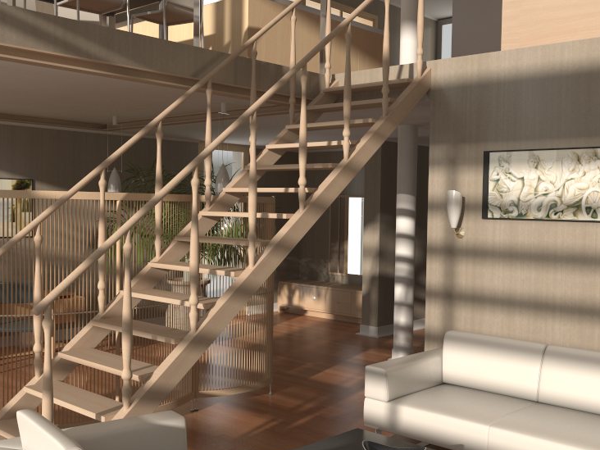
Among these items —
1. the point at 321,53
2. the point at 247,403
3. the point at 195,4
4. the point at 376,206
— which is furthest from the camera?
the point at 376,206

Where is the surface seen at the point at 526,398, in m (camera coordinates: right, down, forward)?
(1.41, 1.08, 4.46)

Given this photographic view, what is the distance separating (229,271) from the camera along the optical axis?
14.0ft

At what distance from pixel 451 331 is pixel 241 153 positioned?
5.86m

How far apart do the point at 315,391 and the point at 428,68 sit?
2815 millimetres

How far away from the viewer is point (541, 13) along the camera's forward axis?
5.11 meters

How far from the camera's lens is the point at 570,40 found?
16.3 ft

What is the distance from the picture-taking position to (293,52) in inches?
228

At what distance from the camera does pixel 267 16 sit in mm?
7129

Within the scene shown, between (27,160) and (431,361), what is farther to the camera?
(27,160)

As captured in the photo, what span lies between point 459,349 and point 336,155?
19.9 feet

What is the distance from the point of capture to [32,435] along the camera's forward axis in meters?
2.83

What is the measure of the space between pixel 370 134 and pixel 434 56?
359 inches

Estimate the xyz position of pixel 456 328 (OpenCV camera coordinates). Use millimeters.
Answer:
(1174, 772, 5382)

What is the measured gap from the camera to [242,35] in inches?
276

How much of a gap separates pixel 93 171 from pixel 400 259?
3621 millimetres

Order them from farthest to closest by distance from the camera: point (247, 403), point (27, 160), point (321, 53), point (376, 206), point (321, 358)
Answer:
point (376, 206) → point (27, 160) → point (321, 358) → point (321, 53) → point (247, 403)

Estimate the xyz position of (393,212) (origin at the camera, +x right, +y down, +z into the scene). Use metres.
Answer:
(1.15, -0.15, 8.90)

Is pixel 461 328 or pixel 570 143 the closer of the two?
pixel 570 143

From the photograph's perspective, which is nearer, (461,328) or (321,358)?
(461,328)

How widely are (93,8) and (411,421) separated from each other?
4.12 metres

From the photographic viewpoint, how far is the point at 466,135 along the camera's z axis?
17.4 feet

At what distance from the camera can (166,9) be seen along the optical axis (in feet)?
19.7
